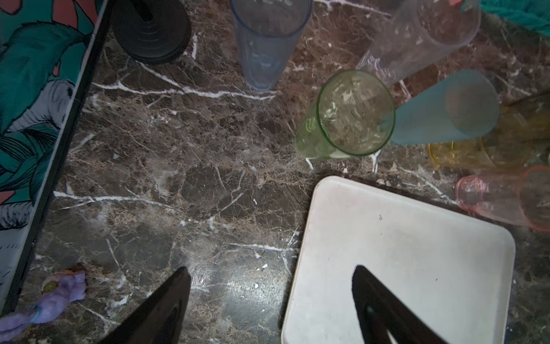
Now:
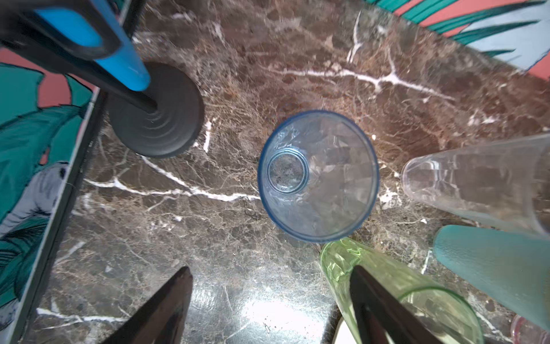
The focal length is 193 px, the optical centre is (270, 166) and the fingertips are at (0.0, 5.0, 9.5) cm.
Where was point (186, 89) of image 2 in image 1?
[175, 6]
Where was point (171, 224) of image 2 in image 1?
[168, 118]
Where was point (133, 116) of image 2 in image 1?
[132, 22]
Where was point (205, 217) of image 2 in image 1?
[197, 111]
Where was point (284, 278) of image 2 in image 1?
[266, 158]
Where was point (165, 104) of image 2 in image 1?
[158, 15]
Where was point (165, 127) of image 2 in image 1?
[159, 33]
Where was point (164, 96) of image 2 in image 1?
[158, 8]
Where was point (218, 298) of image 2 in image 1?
[211, 177]
